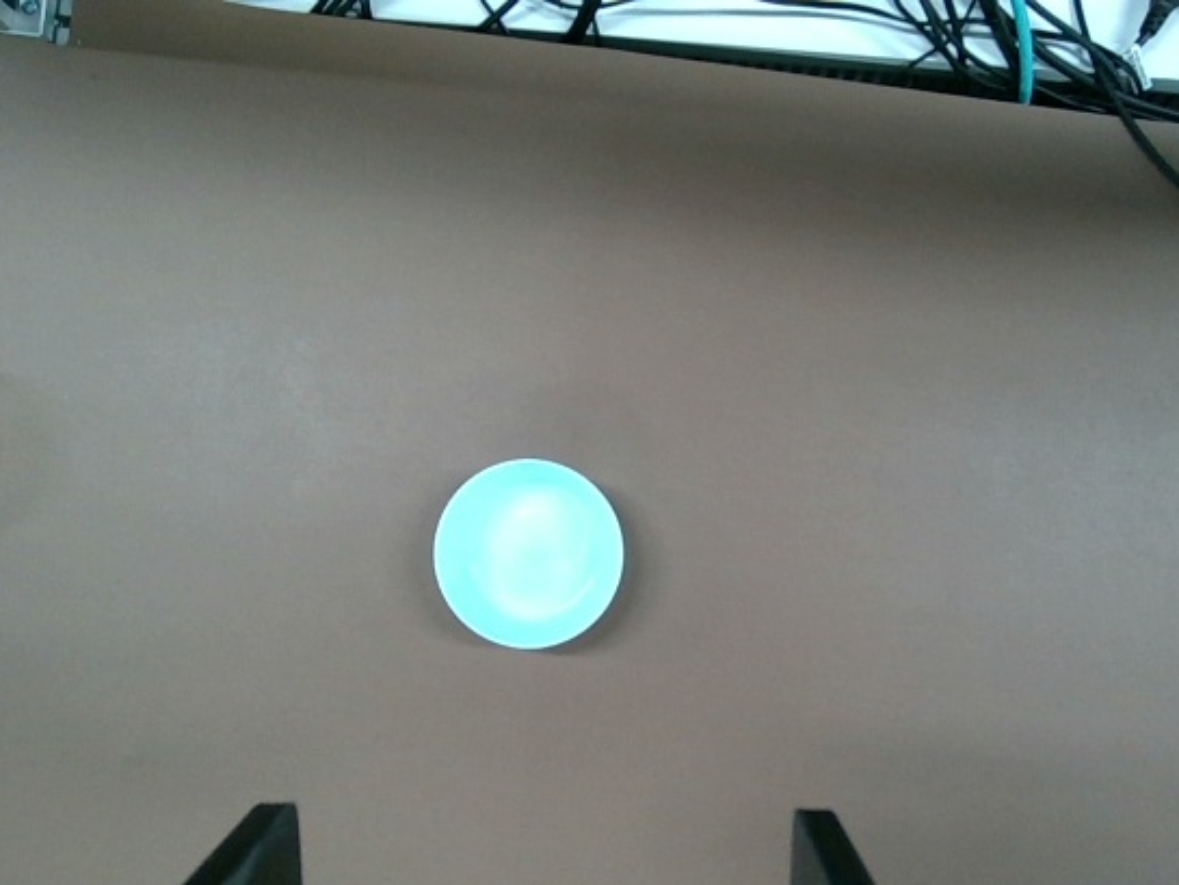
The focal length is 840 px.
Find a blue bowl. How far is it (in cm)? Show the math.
Position in the image: (531, 550)
Edges: (433, 555), (624, 555)
Span in the image = 624 - 433 = 191 px
Physical span ≈ 12.4 cm
Depth = focal length × physical span / span in the image = 840 × 12.4 / 191 = 54.5 cm
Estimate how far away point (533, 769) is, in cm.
57.0
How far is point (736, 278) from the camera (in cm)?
57.5
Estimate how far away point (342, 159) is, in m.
0.583
